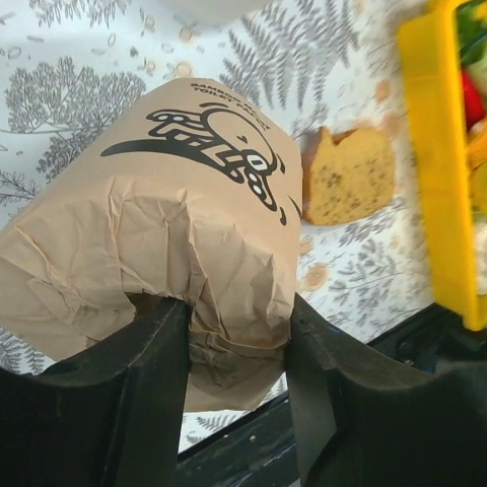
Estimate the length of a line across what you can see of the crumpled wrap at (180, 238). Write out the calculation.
Physical span ≈ 8.0 cm
Edge pixels: (48, 184), (296, 285)
Span in the image = √((296 − 48)² + (285 − 184)²) = 268 px
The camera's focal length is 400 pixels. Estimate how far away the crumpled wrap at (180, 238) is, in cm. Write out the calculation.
Depth = focal length × physical span ÷ span in the image = 400 × 8.0 ÷ 268 = 11.9 cm
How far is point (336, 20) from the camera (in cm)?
34.5
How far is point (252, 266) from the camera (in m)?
0.115
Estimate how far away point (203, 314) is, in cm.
12.2
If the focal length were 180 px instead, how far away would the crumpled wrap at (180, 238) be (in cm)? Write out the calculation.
Depth = focal length × physical span ÷ span in the image = 180 × 8.0 ÷ 268 = 5.4 cm
